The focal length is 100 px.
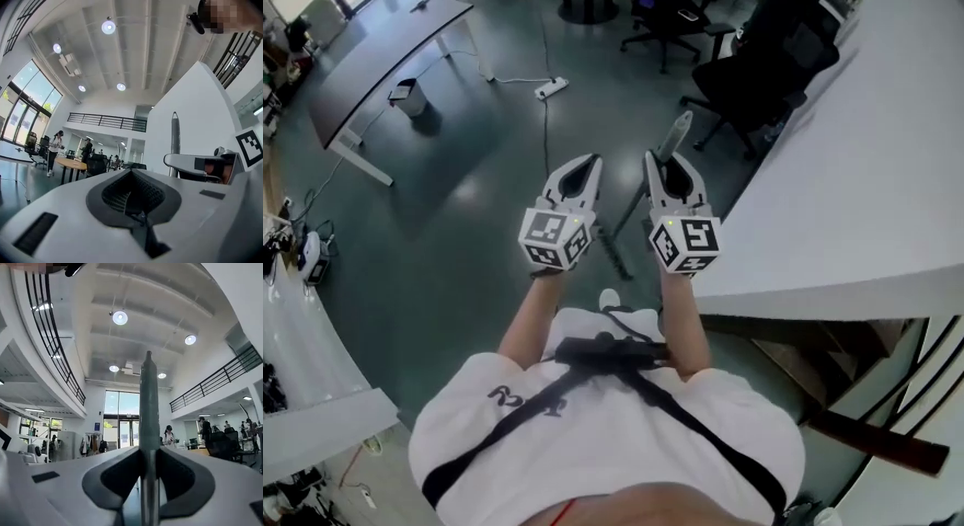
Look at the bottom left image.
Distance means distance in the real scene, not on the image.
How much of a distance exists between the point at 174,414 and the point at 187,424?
5.493 feet

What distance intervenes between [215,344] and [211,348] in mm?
326

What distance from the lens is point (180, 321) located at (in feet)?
12.740

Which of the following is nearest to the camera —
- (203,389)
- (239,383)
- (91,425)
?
(239,383)

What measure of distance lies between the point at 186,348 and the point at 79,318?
6412 mm

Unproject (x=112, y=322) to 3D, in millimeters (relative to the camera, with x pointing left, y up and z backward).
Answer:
(1125, 3800, -4535)

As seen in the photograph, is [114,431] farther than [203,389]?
Yes

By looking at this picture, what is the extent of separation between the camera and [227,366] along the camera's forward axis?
2.930 metres

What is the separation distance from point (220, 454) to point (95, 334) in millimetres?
6978

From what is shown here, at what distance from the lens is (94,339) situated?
17.547ft

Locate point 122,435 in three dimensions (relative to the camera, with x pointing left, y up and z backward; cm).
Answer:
(63.1, -273.9, -620.0)

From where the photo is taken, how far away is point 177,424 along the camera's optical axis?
6928 mm

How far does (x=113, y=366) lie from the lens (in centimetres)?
566.3

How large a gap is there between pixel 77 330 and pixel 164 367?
20.685 feet

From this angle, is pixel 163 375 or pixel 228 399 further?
pixel 163 375

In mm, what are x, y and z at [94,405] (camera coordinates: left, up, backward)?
(2501, -698, -6490)

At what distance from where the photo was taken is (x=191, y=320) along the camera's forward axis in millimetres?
3904

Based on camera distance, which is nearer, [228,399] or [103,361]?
[228,399]

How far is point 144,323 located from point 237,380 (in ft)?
17.140

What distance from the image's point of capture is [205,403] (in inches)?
161.65

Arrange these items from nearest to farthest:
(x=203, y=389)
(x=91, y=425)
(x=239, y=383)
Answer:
(x=239, y=383), (x=203, y=389), (x=91, y=425)

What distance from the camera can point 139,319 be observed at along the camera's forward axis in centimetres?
430.4

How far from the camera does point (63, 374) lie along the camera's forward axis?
12.932ft
